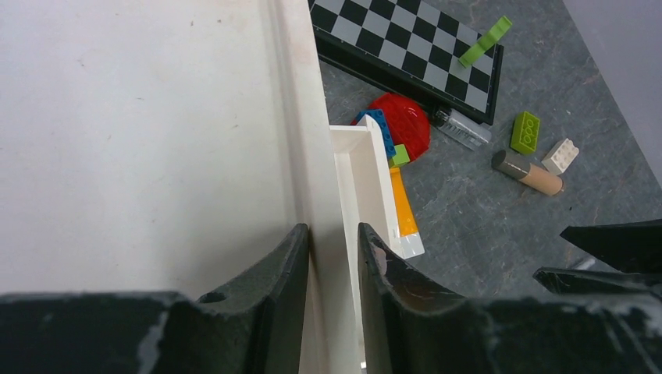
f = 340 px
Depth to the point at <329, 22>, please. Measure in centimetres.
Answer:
44.4 centimetres
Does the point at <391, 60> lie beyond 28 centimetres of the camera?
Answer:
Yes
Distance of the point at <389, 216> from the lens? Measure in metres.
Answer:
0.352 metres
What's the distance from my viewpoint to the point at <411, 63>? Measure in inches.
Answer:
18.5 inches
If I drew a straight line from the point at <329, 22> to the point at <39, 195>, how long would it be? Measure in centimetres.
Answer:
39.8 centimetres
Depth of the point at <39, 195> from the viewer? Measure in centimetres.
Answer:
13.3 centimetres
